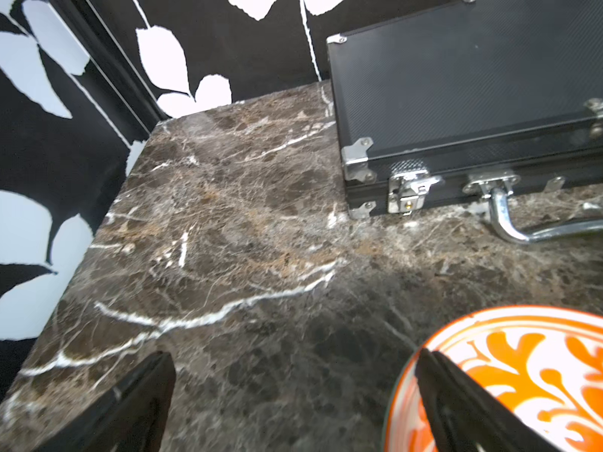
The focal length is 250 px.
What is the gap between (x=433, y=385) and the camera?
8.9cm

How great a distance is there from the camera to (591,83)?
161 mm

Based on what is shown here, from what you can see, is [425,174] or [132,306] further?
[132,306]

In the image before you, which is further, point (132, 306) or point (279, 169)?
point (279, 169)

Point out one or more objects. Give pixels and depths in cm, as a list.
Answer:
- orange-leaf bowl [550, 383]: 10.6 cm

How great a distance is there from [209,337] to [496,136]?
23.4 cm

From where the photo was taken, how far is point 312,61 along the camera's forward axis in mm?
383

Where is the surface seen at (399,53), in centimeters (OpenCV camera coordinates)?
(9.0, -14.9, 23.2)

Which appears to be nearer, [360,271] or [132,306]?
[360,271]

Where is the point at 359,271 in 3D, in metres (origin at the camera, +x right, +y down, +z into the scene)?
(0.044, 0.032, 0.195)

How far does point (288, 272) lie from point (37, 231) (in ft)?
0.946

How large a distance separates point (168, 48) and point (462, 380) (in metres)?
0.486

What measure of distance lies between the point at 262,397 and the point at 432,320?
0.386 feet

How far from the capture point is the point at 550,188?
19.2cm

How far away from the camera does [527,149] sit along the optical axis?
165 mm

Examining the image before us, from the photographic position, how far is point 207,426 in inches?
6.35

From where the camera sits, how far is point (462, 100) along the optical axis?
18.0 centimetres

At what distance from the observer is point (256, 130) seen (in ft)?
1.104
